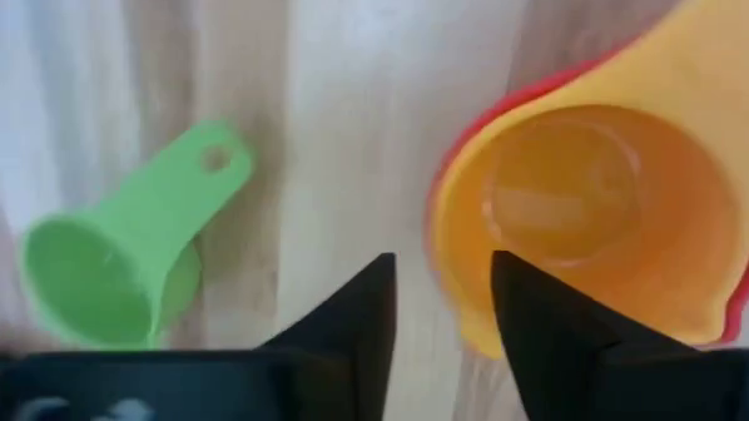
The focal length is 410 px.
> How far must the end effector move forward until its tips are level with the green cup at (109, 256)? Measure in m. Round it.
0.08 m along the approach axis.
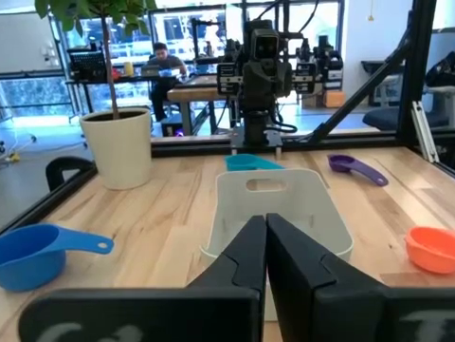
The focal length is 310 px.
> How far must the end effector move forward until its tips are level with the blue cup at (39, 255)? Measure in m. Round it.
0.20 m along the approach axis.
